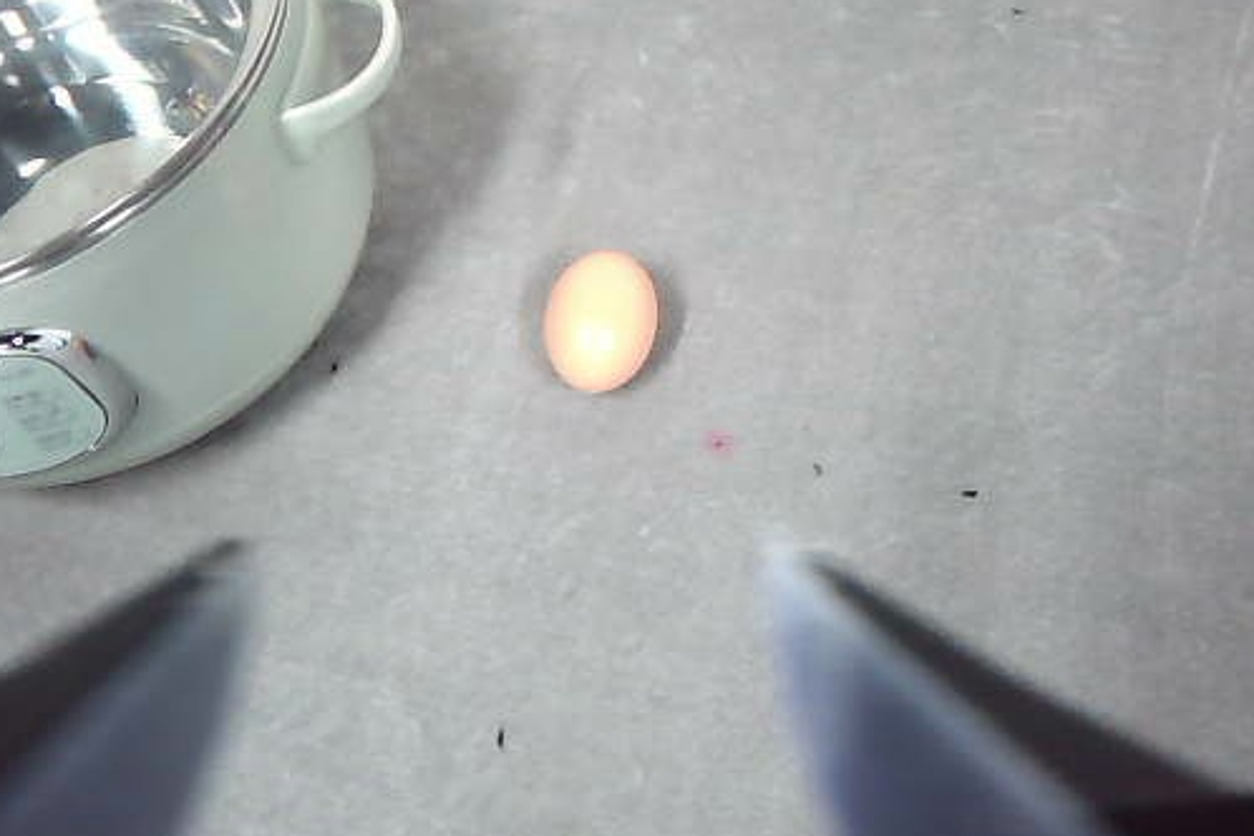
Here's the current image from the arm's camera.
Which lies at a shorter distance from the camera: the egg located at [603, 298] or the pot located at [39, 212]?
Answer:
The egg.
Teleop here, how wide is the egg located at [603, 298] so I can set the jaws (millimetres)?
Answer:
43 millimetres.
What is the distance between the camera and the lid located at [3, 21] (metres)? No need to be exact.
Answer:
0.46 metres.
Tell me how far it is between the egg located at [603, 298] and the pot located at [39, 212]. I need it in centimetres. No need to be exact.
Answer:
26 centimetres.
